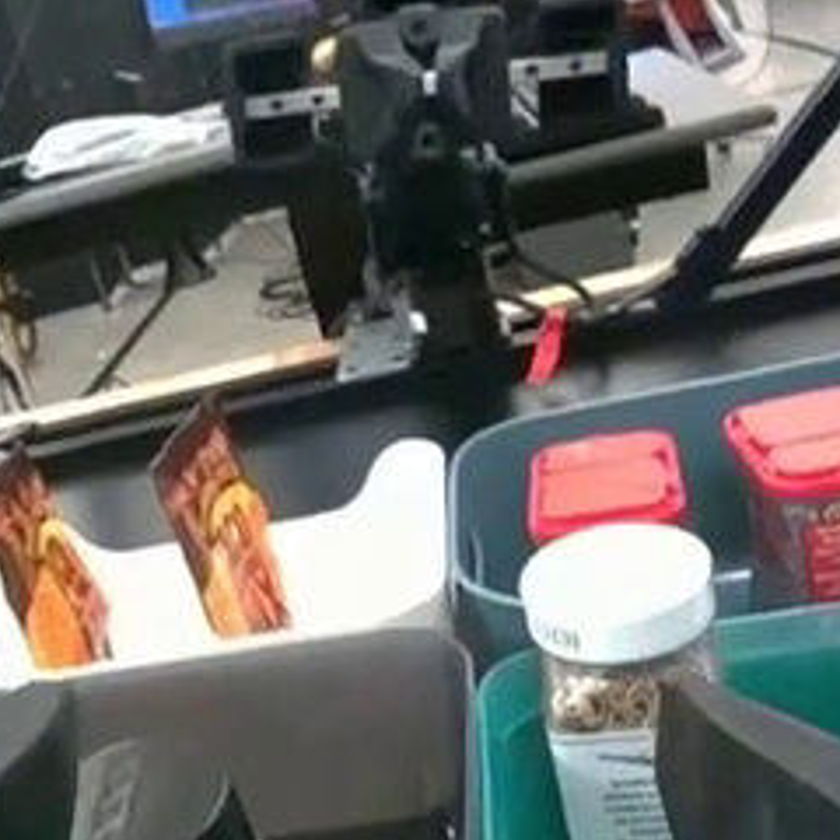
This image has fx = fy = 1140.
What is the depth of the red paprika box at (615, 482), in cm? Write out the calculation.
Actual size ≈ 4.7 cm
Edge pixels: (531, 496), (680, 472)
Size in the image = √((680 - 531)² + (496 - 472)²) = 151 px
Distance = focal length · actual size / size in the image = 1140 · 4.7 / 151 = 35.5 cm
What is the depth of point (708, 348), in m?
0.68
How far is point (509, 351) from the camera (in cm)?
73.0
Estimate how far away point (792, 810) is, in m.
0.08
